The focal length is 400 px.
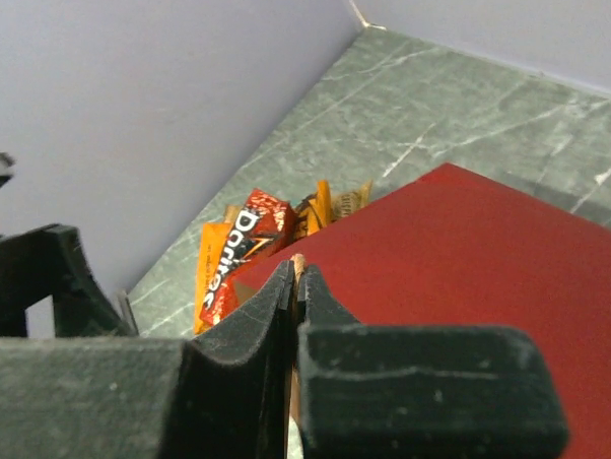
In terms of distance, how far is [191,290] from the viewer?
0.696 metres

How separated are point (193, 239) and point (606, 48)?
66.8 centimetres

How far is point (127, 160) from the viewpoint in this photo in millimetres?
687

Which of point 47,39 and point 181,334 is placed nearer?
point 47,39

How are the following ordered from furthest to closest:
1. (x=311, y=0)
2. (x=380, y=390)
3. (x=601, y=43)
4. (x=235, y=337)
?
(x=311, y=0) → (x=601, y=43) → (x=235, y=337) → (x=380, y=390)

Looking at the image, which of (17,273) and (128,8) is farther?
(128,8)

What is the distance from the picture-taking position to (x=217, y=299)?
0.482 metres

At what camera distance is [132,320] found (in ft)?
2.471

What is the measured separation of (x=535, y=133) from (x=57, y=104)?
0.662m

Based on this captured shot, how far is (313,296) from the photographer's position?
0.349 ft

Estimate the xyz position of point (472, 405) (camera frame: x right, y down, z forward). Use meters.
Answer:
(0.015, 0.016, 0.035)

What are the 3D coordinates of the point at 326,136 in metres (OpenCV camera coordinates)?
(0.036, -0.158, 0.674)

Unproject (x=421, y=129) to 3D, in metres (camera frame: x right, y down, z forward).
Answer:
(0.168, -0.145, 0.569)

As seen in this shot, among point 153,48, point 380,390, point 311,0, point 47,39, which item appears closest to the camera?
point 380,390

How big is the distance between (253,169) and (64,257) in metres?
0.488

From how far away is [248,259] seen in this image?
481mm

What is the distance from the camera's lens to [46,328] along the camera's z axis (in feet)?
2.584

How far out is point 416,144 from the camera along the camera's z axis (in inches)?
22.21

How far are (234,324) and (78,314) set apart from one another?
25.1cm

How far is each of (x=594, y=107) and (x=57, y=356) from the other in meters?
0.565

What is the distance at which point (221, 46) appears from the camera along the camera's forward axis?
664 millimetres

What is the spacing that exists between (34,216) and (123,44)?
0.316m

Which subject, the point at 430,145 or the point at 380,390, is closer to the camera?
the point at 380,390
